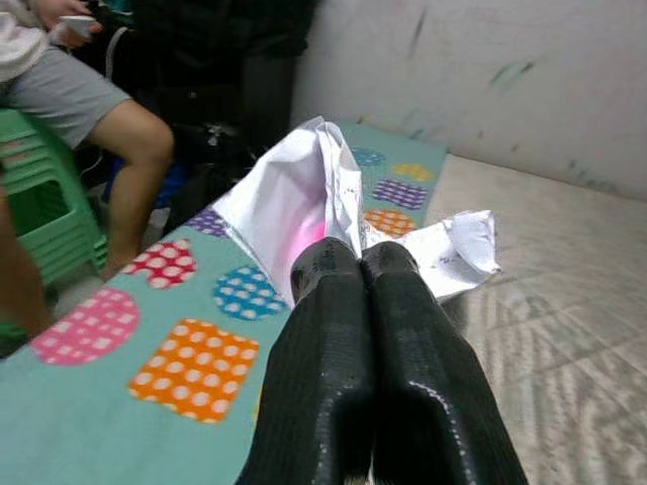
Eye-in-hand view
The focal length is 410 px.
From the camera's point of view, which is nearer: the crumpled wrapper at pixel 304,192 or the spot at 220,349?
Going with the crumpled wrapper at pixel 304,192.

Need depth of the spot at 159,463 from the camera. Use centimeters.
40.6 cm from the camera.

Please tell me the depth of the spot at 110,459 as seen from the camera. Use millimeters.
Roughly 402 mm from the viewpoint.

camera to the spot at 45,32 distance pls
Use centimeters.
Its depth is about 88.8 cm.

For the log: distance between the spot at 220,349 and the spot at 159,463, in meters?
roughly 0.154 m

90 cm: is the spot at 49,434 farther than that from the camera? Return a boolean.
false

